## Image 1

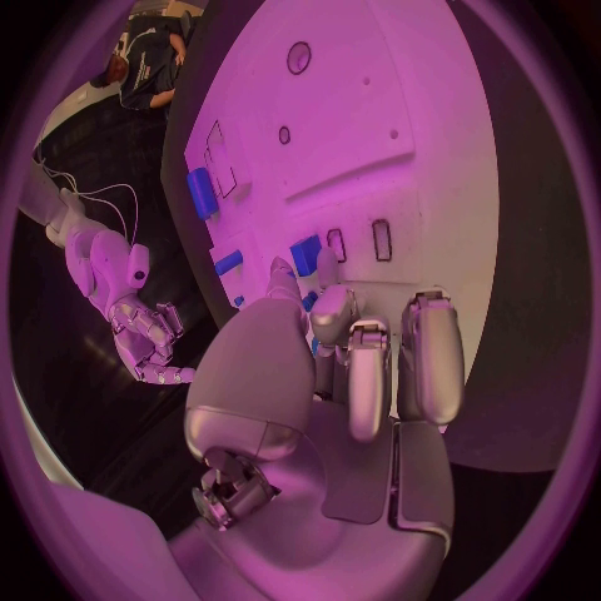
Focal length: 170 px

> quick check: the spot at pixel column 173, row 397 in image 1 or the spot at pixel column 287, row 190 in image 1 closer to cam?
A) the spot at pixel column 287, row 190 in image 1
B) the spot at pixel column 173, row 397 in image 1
A
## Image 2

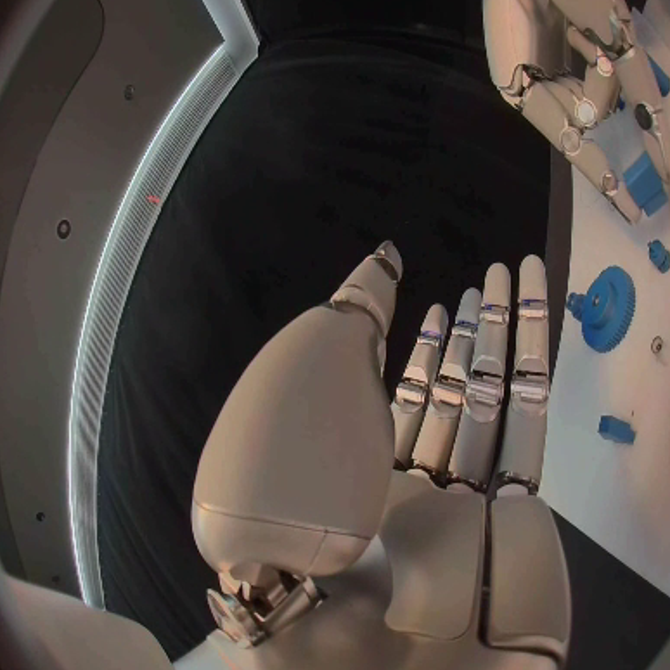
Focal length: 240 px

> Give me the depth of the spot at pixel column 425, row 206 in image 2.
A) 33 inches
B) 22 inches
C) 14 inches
B
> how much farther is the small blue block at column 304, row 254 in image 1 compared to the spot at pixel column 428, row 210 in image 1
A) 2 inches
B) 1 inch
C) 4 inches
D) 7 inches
A
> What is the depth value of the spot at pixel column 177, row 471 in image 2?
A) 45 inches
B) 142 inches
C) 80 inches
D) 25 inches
D
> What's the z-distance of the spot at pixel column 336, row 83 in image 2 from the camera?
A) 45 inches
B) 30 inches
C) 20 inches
B
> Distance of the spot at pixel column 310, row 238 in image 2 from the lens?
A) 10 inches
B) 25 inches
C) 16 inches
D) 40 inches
B
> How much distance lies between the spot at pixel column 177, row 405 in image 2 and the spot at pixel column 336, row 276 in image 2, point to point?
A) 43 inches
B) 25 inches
B
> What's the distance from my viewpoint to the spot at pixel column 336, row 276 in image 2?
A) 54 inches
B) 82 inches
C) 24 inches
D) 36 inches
C
